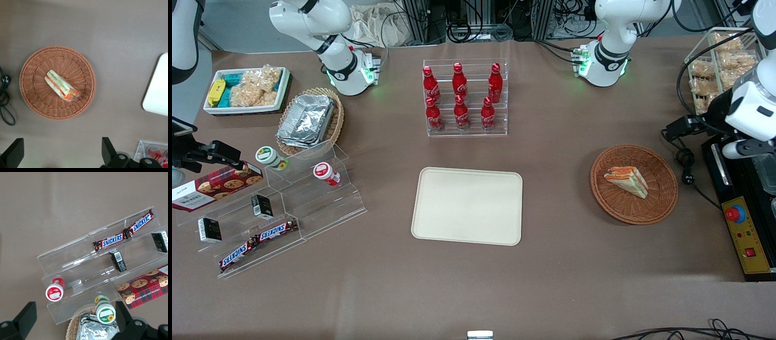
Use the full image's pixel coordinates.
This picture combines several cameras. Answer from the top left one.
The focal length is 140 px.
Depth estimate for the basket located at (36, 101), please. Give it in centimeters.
55.4 cm
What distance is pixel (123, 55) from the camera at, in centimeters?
56.6 cm
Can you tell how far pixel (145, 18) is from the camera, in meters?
0.541 m
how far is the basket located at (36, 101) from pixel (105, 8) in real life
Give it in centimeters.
45.9 cm
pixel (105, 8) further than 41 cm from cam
yes
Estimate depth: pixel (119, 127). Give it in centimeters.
63.3 cm
